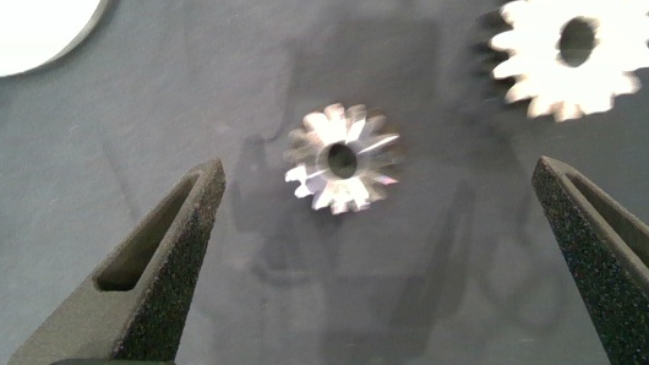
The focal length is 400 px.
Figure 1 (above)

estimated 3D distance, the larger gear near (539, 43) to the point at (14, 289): 272 mm.
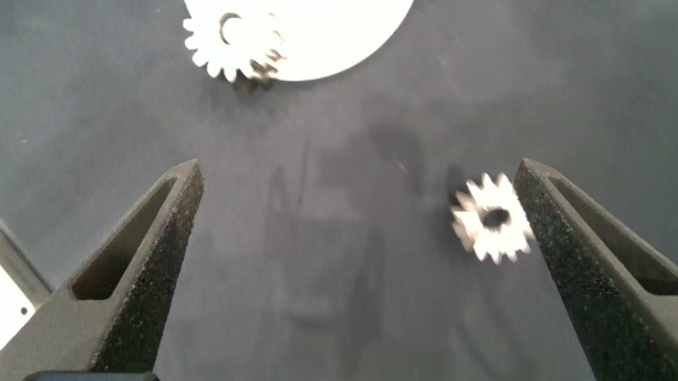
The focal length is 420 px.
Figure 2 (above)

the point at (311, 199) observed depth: 245 mm.
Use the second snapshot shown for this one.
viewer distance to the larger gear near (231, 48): 236 mm.
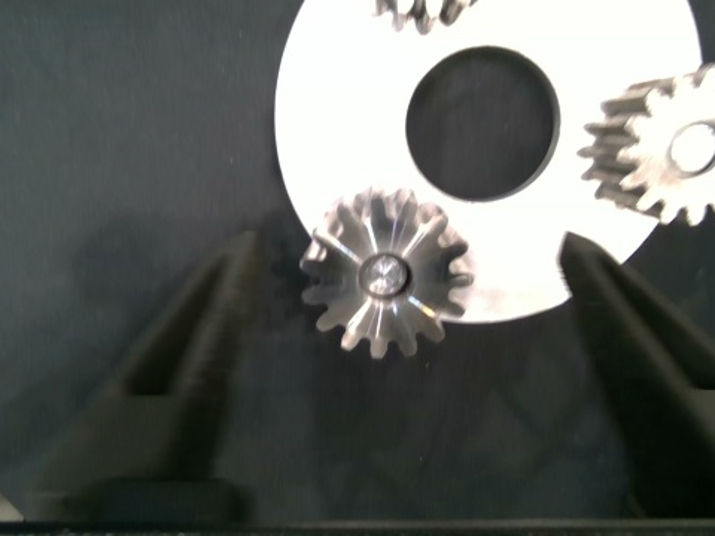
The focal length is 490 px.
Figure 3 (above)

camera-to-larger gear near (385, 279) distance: 139 mm.
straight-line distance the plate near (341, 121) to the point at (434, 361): 96 mm.
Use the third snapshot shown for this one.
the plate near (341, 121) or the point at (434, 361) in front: The plate near (341, 121).
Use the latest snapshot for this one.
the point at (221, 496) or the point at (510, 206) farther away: The point at (510, 206).
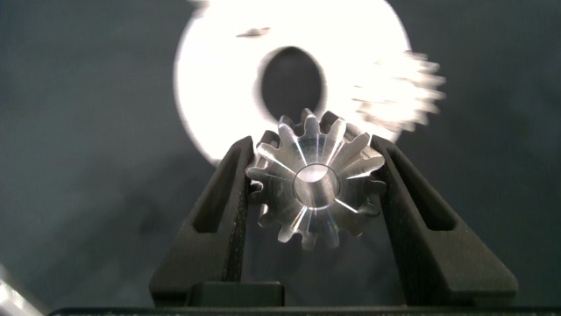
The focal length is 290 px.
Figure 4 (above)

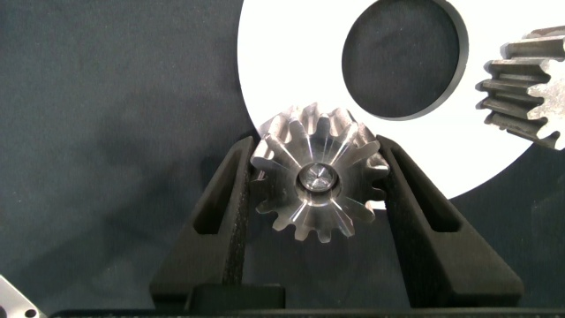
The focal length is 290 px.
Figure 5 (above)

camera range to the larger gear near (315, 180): 105 mm.
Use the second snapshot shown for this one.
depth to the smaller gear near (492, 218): 213 mm.
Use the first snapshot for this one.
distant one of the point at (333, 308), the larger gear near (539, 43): The point at (333, 308).
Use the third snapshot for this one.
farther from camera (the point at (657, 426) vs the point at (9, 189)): The point at (9, 189).
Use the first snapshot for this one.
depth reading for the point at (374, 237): 184 mm.
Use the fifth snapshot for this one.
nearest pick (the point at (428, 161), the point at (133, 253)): The point at (428, 161).
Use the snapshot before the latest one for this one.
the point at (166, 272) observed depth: 66 mm.
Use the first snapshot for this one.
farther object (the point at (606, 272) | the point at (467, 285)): The point at (467, 285).
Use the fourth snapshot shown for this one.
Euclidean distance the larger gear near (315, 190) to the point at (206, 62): 123 mm.
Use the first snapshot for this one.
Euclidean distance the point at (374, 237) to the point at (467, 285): 52 mm.
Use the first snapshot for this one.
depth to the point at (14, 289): 217 mm.
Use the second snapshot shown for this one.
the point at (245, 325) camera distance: 259 mm.
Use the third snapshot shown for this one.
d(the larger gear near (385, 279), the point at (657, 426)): 76 mm.
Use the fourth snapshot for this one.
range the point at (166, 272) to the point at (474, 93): 201 mm.
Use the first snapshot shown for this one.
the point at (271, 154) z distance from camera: 176 mm.
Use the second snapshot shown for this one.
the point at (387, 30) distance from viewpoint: 225 mm.
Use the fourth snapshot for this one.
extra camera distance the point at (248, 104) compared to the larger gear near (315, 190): 86 mm.
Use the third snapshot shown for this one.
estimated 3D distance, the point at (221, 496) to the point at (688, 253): 177 mm.
